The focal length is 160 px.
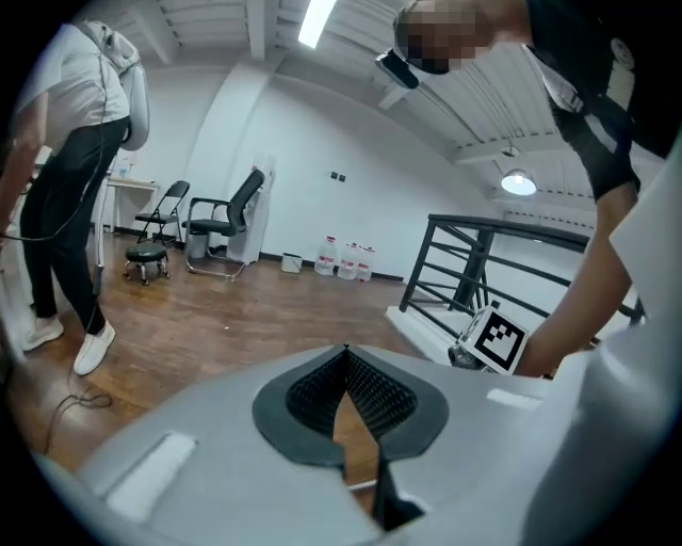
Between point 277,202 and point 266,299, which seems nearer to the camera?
point 266,299

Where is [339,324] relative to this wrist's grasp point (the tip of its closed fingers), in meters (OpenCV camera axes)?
(-0.033, 0.328, 0.951)

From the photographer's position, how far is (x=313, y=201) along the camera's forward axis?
79.39 inches

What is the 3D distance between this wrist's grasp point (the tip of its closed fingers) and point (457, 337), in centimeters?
106.5

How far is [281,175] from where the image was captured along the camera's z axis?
1.781 m

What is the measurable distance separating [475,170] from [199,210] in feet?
16.602

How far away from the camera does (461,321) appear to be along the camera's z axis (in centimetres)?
157.6

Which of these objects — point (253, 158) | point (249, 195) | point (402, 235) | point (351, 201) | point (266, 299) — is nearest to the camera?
point (266, 299)

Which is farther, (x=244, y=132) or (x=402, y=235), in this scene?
(x=402, y=235)

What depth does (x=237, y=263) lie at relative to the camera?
1.574 m

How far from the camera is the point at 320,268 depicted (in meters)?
2.091

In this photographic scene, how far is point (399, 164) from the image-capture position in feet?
7.211

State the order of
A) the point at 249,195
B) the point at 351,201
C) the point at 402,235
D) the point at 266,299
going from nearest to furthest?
the point at 266,299 < the point at 249,195 < the point at 351,201 < the point at 402,235

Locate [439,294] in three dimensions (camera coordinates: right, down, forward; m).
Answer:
(0.667, 0.180, 1.007)

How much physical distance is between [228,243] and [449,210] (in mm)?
3753

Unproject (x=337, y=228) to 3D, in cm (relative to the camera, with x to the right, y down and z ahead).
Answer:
(-8.1, -57.1, 223.6)

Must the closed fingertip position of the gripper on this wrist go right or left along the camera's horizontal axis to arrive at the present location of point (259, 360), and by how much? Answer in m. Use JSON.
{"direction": "left", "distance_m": 0.369}

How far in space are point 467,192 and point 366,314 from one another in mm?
3621

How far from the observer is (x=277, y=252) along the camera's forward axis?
2059 mm

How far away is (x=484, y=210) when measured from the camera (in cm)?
320.8

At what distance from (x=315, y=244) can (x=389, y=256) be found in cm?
125.8

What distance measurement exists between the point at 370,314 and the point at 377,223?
1555mm

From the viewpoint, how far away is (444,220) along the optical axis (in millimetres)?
1043

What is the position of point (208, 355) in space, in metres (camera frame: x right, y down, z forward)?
(-0.566, 0.366, 0.509)

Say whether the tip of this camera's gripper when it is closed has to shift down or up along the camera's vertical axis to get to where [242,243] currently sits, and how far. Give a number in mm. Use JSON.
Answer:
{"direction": "up", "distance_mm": 326}

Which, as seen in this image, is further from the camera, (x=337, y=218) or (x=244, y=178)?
(x=337, y=218)

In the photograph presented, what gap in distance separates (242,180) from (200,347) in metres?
1.890
